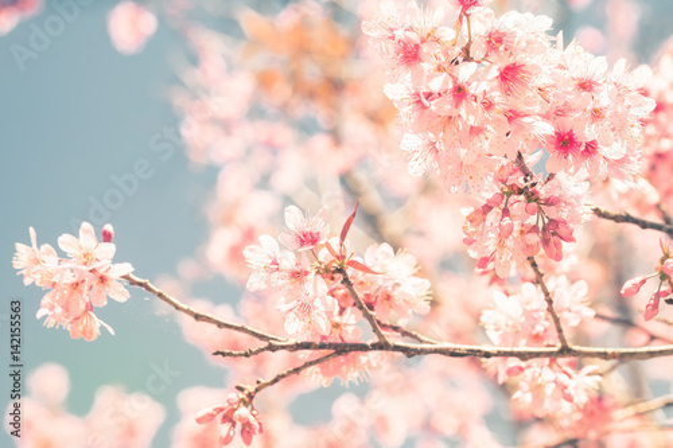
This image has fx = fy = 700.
**Question:** How long is it, the brown branch located at x=195, y=312, in meters? Number only.
**Answer:** 0.083

**Question:** Does the pale pink flower located at x=232, y=420 stretch wider than 0.062 metres? Write 1 for yes and 0 for no.
**Answer:** 0

**Question:** Measured side to side, is the cherry blossom located at x=74, y=280 larger than 0.03 metres? Write 1 for yes and 0 for no.
**Answer:** 1

**Question:** Whats the length of the pink flower bunch located at x=323, y=280
Measure in meters. Number only.
**Answer:** 0.091

**Question:** What gripper opening do I need for the brown branch located at x=195, y=312, in meters? Number only.
**Answer:** 0.004

**Question:** Camera distance of the brown branch located at x=195, y=312, in meters? Number only.
**Answer:** 0.320

**Question:** Estimate the distance between the camera and the cherry blossom located at x=74, y=280. Measure in meters. Number only.
**Answer:** 0.336

**Question:** How far is the pale pink flower located at x=232, y=420 from me, looking through this camera, in meters? Number only.
**Answer:** 0.334

